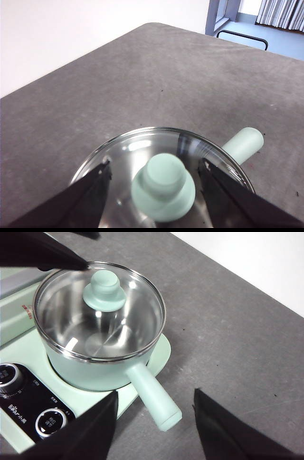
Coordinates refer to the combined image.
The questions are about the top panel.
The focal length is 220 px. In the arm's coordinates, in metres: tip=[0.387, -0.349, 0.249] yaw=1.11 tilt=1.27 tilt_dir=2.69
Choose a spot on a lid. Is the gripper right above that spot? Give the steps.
Lid: at (162, 187)
Where the gripper would land: (160, 210)
Offset right in the image ≈ 0.002 m
Offset up in the image ≈ 0.007 m
Image right, in the arm's axes = (cos(yaw), sin(yaw)) = (cos(1.11), sin(1.11)) = (0.445, 0.896)
Image up, in the arm's axes = (-sin(yaw), cos(yaw)) = (-0.896, 0.445)
Move = offset right × image right + offset up × image up = 0.002 × (0.445, 0.896) + 0.007 × (-0.896, 0.445) = (-0.005, 0.005) m
Target = tip + move = (0.387, -0.349) + (-0.005, 0.005) = (0.382, -0.344) m
Distance to move = √((-0.005)² + 0.005²) = 0.007 m
Lined up (within 0.02 m)? 0.007 < 0.02, so yes
